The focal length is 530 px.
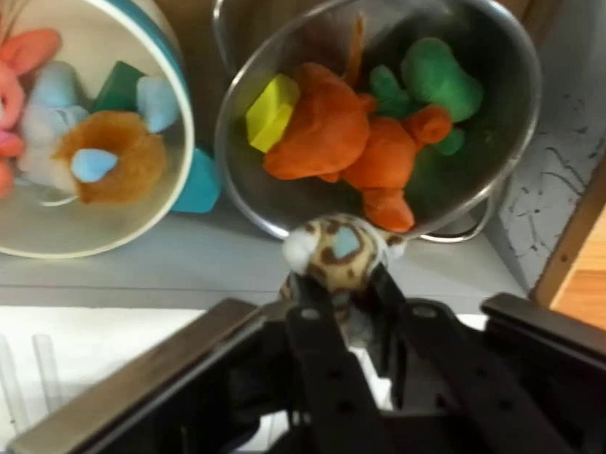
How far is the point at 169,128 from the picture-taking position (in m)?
0.21

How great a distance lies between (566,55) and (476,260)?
99 millimetres

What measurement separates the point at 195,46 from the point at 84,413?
7.44 inches

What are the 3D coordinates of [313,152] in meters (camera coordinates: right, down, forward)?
(0.004, -0.032, 0.230)

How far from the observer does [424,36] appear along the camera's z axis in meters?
0.24

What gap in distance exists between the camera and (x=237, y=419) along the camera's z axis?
0.12 meters

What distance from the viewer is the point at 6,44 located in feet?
0.72

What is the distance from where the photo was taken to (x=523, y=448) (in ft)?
0.26

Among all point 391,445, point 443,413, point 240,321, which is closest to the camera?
point 391,445

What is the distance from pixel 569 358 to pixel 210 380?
74 millimetres

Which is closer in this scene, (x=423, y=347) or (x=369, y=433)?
(x=369, y=433)

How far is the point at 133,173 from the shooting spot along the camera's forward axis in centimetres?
20.5

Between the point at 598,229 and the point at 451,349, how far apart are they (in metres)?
0.14

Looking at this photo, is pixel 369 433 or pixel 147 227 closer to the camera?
pixel 369 433

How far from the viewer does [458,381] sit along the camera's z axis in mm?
98

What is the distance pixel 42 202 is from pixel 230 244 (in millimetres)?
92

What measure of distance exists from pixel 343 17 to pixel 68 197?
149 mm

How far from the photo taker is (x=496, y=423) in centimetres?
8.7

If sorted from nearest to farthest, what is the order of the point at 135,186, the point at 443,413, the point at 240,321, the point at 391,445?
the point at 391,445, the point at 443,413, the point at 240,321, the point at 135,186

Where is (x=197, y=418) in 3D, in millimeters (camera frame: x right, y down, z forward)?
(-23, 42, 114)

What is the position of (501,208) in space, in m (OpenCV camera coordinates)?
(0.094, -0.009, 0.266)

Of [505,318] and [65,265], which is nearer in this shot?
[505,318]

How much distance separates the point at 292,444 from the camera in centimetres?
8.8
